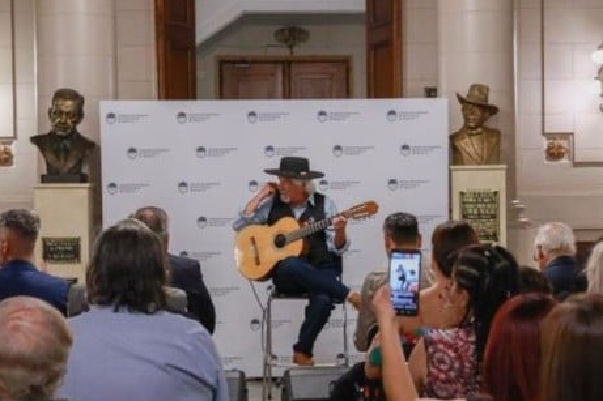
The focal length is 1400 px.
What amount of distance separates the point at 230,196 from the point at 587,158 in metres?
3.61

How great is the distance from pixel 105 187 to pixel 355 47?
26.0ft

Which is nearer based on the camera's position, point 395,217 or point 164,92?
point 395,217

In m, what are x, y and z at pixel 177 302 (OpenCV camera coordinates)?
(-0.42, 0.35, 4.78)

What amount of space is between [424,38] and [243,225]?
3647mm

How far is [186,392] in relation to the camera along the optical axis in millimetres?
3762

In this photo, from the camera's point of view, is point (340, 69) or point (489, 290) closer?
point (489, 290)

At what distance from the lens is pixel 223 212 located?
984cm

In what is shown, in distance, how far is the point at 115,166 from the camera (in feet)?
32.8

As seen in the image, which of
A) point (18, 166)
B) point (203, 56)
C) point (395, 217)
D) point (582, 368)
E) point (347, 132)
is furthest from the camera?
point (203, 56)

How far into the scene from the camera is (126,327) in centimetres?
382

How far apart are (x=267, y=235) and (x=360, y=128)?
1558 mm

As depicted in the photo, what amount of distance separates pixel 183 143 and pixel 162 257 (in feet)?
19.3

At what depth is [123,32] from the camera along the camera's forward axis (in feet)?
38.7

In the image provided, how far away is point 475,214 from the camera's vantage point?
10.2 m

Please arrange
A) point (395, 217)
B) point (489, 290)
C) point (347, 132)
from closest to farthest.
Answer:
1. point (489, 290)
2. point (395, 217)
3. point (347, 132)

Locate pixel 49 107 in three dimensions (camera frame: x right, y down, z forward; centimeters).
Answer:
(-188, -69, 1057)

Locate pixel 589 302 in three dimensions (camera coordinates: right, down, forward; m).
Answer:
(0.45, 0.16, 2.18)

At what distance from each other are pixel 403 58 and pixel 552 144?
1479 mm

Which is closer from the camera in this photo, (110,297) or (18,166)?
(110,297)

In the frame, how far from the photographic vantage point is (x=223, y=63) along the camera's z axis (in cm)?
1728

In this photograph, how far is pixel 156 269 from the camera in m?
3.95

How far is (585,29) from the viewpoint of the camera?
1195 cm
